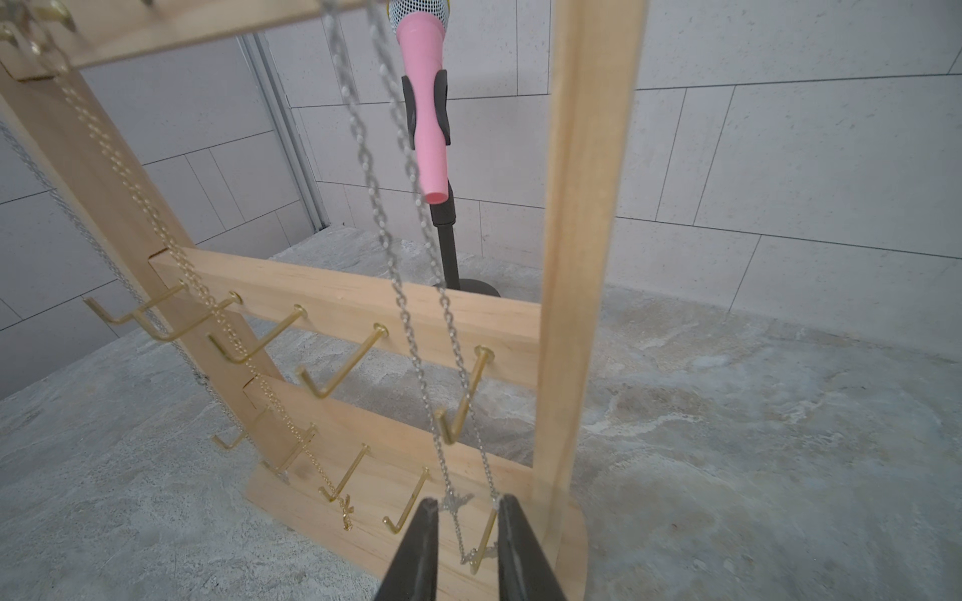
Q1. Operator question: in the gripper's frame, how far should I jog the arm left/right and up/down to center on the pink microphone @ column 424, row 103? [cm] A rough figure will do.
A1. It's 3cm left and 11cm up.

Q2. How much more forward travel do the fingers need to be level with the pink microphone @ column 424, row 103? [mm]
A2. 240mm or so.

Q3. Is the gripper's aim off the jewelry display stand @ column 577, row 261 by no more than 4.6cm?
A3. no

